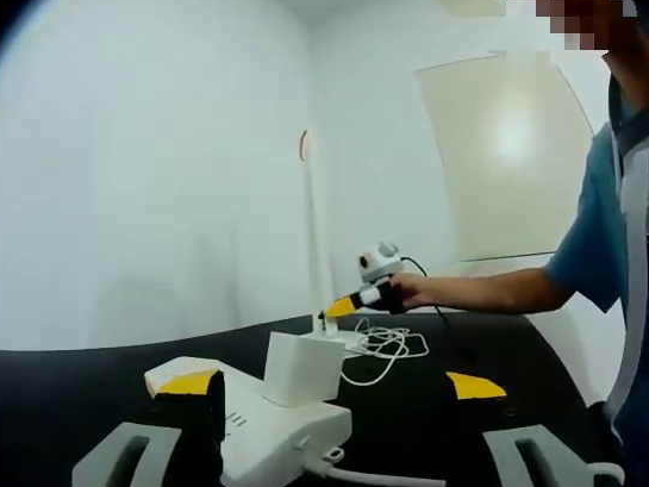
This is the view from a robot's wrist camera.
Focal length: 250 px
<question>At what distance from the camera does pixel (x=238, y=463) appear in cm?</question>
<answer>8.5 cm</answer>
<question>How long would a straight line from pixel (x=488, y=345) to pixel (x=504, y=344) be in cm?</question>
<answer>2.6 cm</answer>
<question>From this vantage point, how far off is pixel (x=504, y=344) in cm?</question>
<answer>28.4 cm</answer>
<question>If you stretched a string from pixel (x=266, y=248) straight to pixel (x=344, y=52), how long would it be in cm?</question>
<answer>95.7 cm</answer>
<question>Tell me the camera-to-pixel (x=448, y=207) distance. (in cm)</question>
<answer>65.0 cm</answer>
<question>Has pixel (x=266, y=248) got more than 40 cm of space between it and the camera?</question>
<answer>yes</answer>
